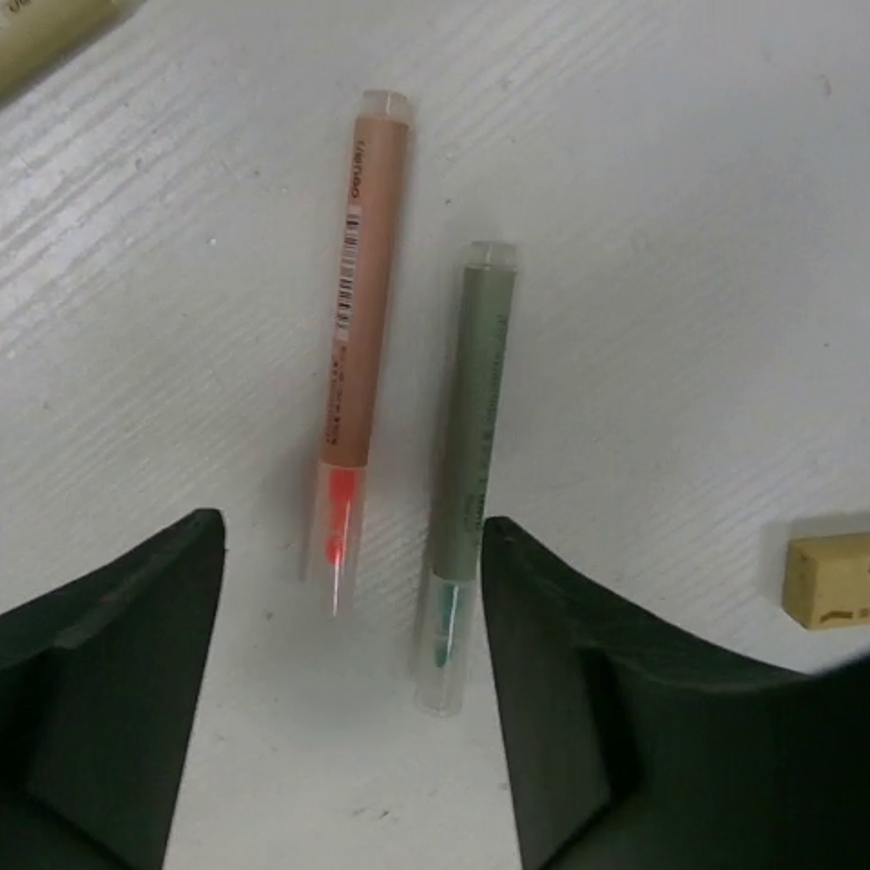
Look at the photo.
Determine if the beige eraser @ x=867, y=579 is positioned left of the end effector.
no
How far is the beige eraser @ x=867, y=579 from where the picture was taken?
Roughly 18.3cm.
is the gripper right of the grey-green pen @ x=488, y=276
no
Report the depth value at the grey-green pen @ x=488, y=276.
16.3cm from the camera.
